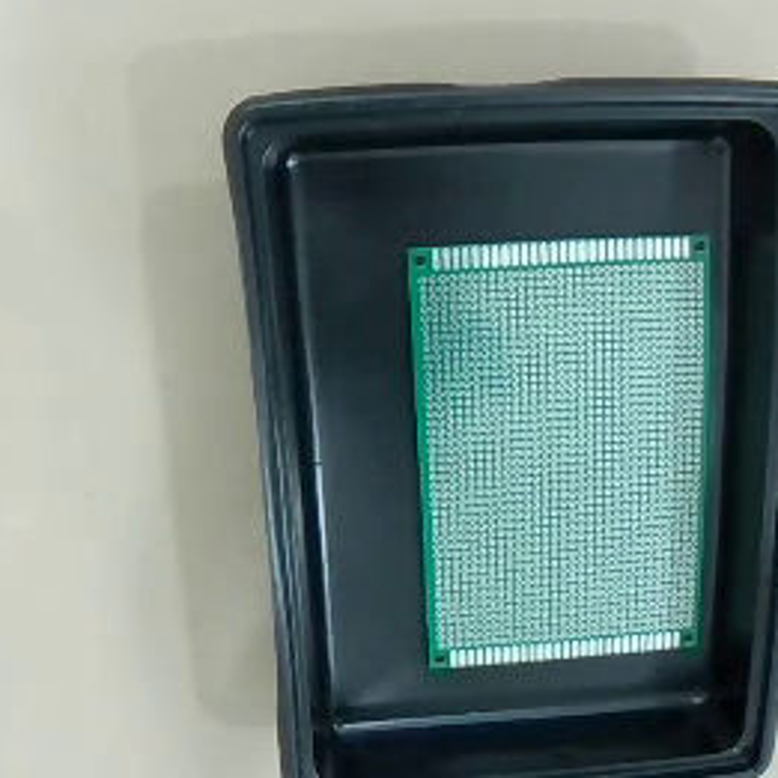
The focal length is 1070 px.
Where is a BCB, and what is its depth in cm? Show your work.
Location: (561, 448)
Edge pixels: (418, 459), (709, 443)
Apparent span = sqrt((709 - 418)**2 + (459 - 443)**2) = 291 px
Real span ~ 8.1 cm
Distance from the camera = focal length * real span / apparent span = 1070 * 8.1 / 291 = 29.8 cm
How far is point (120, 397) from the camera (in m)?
0.28
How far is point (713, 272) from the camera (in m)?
0.26
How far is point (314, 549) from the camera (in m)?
0.28
